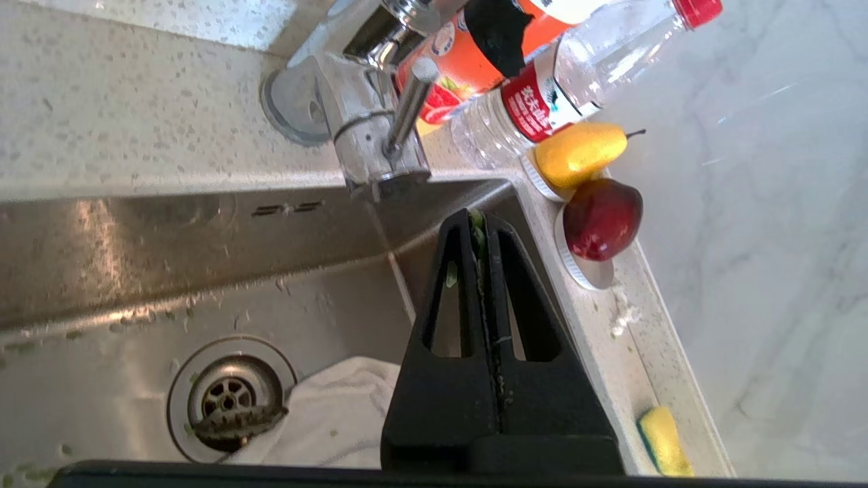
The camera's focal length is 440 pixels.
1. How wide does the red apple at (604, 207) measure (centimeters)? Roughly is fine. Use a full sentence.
Measured across, the red apple at (604, 207) comes to 8 centimeters.
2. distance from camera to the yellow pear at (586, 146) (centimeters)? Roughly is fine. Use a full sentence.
From the viewpoint of this photo, the yellow pear at (586, 146) is 46 centimeters away.
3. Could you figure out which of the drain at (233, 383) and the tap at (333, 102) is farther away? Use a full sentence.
When the drain at (233, 383) and the tap at (333, 102) are compared by camera distance, the farther is the drain.
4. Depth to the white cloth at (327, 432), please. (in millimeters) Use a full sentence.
Relative to the camera, the white cloth at (327, 432) sits at a depth of 459 millimeters.
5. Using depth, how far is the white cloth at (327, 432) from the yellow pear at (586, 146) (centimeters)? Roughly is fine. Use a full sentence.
The distance separating the white cloth at (327, 432) and the yellow pear at (586, 146) is roughly 41 centimeters.
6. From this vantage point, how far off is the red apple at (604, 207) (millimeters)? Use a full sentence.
In camera coordinates, the red apple at (604, 207) has a depth of 452 millimeters.
